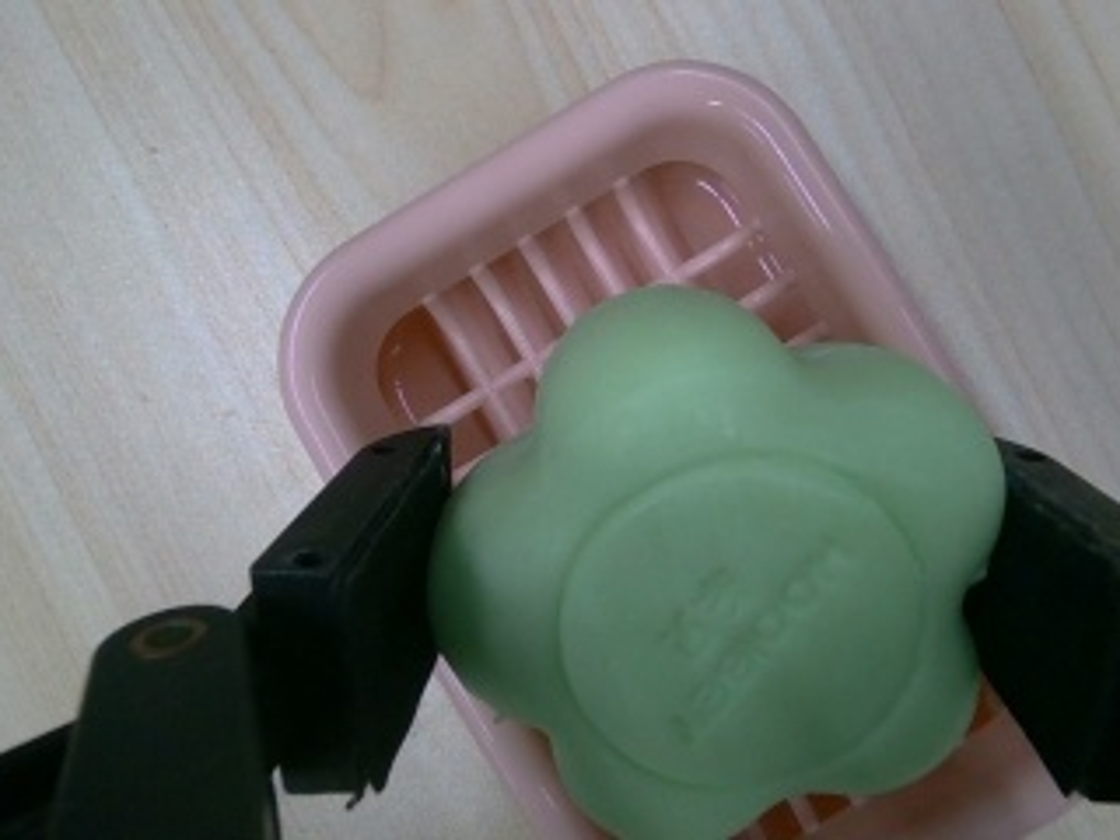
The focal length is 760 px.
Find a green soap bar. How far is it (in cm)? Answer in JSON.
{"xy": [715, 544], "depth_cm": 7.0}
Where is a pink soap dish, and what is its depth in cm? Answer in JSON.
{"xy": [666, 187], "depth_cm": 12.1}
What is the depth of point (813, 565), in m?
0.07
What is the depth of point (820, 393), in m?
0.07
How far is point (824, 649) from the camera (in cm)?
7.2
